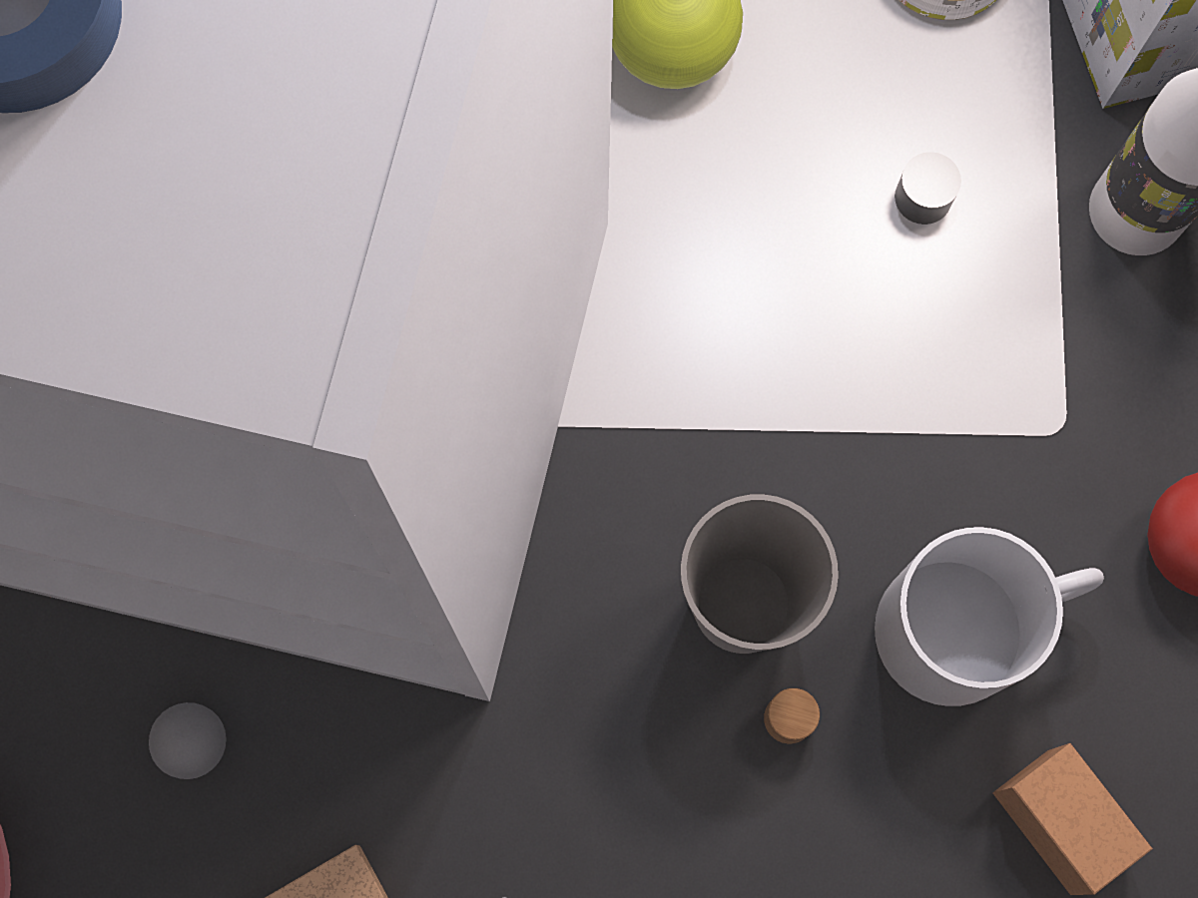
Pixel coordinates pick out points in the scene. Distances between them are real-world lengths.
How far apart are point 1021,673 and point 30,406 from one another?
544mm

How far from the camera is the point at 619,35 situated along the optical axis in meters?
1.12

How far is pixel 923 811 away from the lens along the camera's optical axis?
1.06m

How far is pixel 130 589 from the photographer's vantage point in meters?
1.08

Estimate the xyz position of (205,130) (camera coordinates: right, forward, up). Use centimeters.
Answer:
(-10.8, 51.1, 8.8)

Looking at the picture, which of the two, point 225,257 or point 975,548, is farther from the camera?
point 975,548

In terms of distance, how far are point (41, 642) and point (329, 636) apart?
17.2 centimetres

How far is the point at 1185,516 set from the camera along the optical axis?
3.426 ft

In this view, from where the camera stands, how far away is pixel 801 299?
1135mm

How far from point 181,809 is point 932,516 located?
47.1cm

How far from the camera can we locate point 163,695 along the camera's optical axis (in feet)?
3.54

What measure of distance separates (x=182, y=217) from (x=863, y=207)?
27.84 inches

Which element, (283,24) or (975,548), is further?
(975,548)

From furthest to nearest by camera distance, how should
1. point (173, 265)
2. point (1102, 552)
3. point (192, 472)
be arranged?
point (1102, 552) → point (192, 472) → point (173, 265)

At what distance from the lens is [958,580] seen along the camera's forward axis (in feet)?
3.58

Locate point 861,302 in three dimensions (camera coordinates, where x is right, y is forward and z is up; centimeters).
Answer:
(16.0, 113.5, 8.9)

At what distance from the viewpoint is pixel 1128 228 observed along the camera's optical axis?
111.3cm
